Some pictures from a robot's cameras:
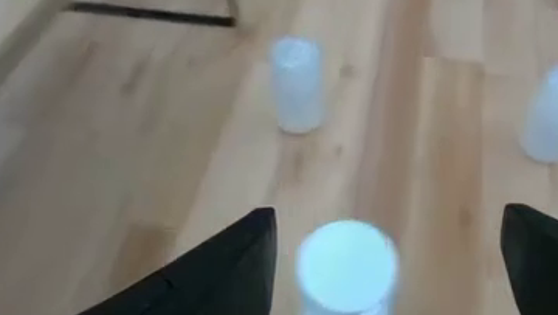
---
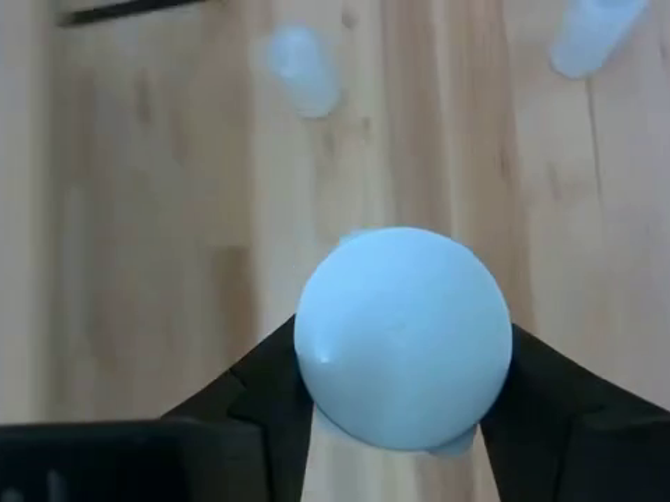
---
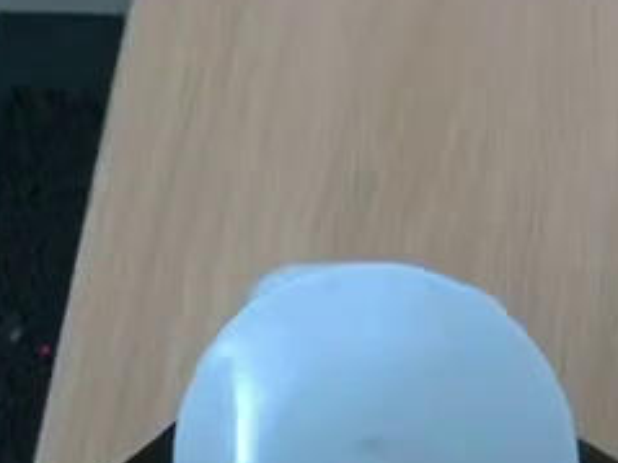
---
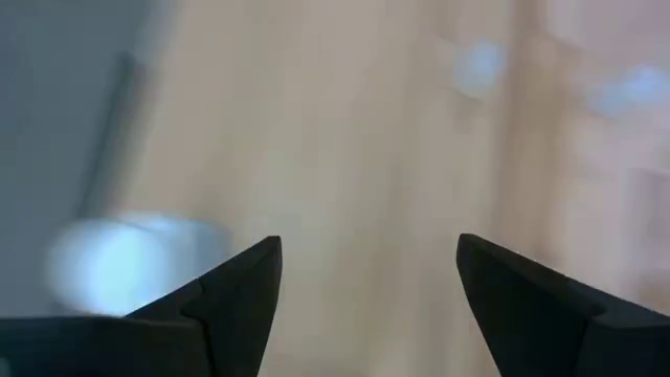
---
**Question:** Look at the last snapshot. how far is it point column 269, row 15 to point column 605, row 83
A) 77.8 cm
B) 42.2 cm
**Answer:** B) 42.2 cm

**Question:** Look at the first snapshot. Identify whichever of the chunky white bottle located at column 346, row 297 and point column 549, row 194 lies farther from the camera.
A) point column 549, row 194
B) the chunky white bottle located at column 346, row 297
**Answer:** A) point column 549, row 194

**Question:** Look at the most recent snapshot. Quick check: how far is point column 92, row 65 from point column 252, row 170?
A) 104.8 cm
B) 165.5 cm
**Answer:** A) 104.8 cm

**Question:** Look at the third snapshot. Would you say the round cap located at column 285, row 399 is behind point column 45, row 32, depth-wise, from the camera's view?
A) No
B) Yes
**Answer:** A) No

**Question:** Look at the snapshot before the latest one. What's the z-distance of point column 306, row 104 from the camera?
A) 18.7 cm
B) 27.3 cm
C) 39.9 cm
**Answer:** A) 18.7 cm

